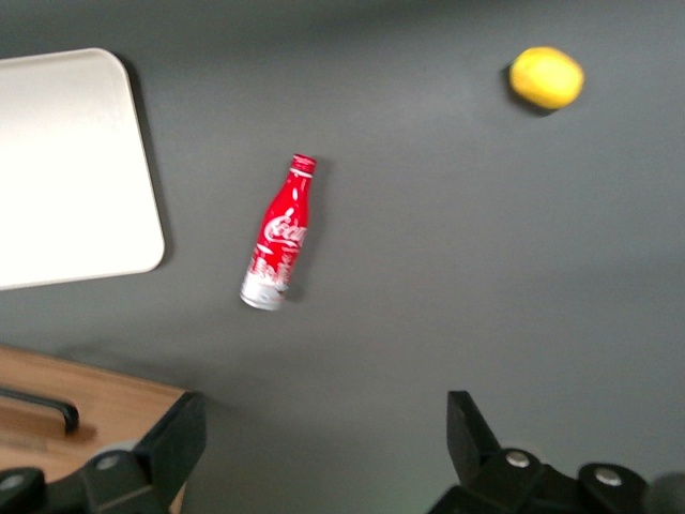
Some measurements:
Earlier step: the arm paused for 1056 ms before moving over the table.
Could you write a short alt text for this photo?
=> A red Coca-Cola bottle lies on a grey surface between a white tray and a yellow lemon-like object, with black gripper fingers below.
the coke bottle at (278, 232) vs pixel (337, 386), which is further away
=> Pixel (337, 386)
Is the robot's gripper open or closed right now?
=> Open
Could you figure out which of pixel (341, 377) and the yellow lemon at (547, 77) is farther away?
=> Pixel (341, 377)
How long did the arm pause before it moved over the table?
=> The arm paused for 1056 ms.
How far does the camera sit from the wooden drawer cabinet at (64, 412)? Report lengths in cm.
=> 43.6 cm
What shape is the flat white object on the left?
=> Rectangular with rounded corners
